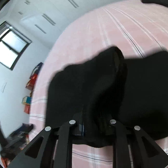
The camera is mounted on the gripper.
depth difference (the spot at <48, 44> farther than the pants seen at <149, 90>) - 2206 mm.
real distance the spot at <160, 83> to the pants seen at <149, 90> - 27 mm.
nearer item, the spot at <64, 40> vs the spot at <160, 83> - The spot at <160, 83>.
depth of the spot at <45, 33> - 1924 mm.
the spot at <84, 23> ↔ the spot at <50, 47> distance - 2398 mm.
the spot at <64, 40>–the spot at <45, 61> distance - 234 mm.
